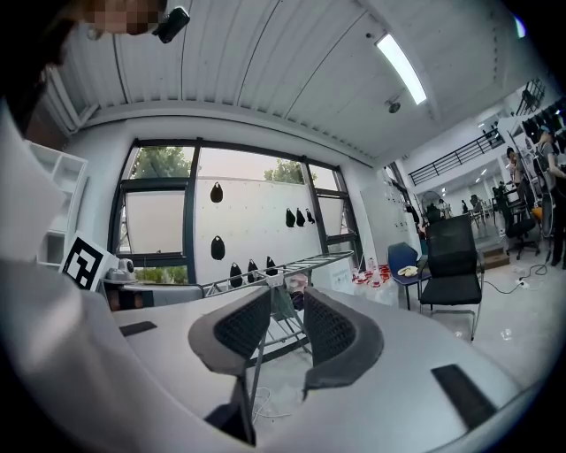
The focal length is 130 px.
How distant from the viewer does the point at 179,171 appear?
134.3cm

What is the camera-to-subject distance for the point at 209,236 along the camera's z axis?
1.315 meters

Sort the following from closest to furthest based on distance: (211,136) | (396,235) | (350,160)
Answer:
(211,136)
(396,235)
(350,160)

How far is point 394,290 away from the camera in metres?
1.180

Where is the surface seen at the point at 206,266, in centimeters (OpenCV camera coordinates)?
(-80.7, 46.6, 122.3)

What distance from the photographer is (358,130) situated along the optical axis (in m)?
2.003

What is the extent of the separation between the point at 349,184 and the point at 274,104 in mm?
1921

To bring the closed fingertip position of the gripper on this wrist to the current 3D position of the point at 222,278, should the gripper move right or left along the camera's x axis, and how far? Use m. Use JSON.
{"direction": "left", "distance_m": 0.647}

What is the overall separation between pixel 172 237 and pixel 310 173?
2122 millimetres

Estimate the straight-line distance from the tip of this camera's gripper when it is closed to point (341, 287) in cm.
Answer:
130.5

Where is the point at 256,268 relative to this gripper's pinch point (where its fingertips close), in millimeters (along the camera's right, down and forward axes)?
(-315, 472, 1319)

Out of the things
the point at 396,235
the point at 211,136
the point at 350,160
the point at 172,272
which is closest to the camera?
the point at 172,272

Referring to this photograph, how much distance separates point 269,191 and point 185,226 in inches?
43.91

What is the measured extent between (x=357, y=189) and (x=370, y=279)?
1.630 metres

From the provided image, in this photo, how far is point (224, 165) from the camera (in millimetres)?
1622

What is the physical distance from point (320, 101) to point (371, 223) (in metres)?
2.074

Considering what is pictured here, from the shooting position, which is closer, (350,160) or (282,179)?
(282,179)

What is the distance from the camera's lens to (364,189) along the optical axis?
7.141ft

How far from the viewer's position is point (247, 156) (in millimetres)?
1822

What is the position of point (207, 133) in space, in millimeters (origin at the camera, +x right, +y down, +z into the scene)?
(-1012, -1154, 1415)

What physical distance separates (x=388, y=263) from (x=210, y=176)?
2507mm

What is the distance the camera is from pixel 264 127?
5.361ft

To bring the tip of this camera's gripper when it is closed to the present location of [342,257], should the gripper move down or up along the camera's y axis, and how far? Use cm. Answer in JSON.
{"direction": "down", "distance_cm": 19.0}

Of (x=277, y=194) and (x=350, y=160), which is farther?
(x=350, y=160)

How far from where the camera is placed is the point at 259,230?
1.591 meters

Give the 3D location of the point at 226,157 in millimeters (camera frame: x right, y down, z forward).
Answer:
(-807, -897, 1670)

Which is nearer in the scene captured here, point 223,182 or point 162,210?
point 162,210
